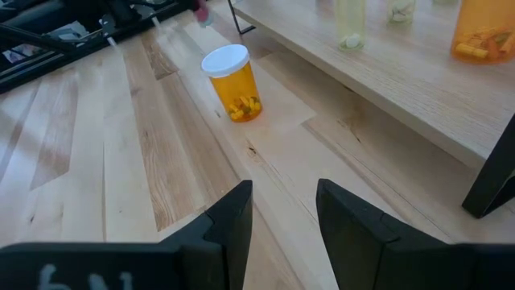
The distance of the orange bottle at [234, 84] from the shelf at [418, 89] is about 0.15m.
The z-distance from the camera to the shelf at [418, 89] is 0.18m.
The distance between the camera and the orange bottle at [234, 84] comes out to 0.25m.
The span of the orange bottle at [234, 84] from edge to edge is 0.04m.
